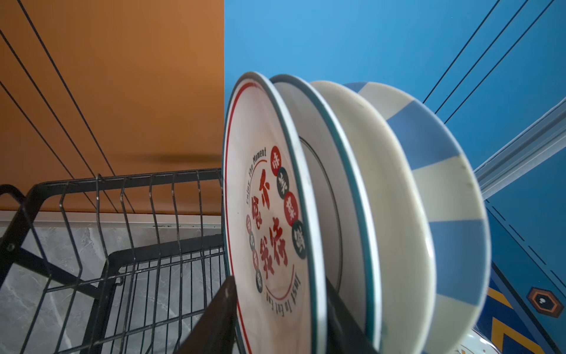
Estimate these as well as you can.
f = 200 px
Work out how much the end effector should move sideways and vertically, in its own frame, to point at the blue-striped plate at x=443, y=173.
8.6 cm right, 4.1 cm up.
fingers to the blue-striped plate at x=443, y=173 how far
9.9 cm.
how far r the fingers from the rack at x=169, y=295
35.6 cm.
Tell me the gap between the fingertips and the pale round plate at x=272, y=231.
4.1 cm.
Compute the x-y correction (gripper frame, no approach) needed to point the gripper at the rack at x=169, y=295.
18.6 cm left, 25.6 cm down.
